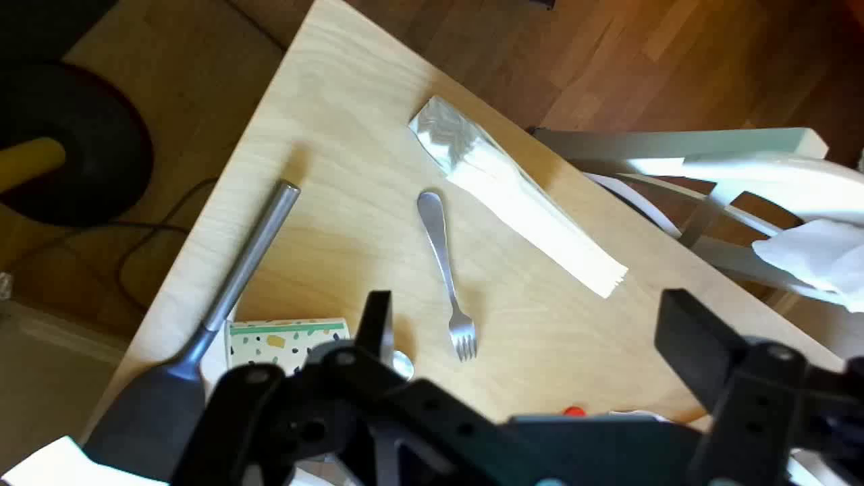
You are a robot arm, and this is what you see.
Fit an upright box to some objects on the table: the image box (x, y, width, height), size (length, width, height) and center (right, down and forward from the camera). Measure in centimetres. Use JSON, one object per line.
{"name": "metal fork", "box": [417, 192, 60, 170], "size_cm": [20.5, 2.6, 1.9], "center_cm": [1.9, 4.4, 52.4]}

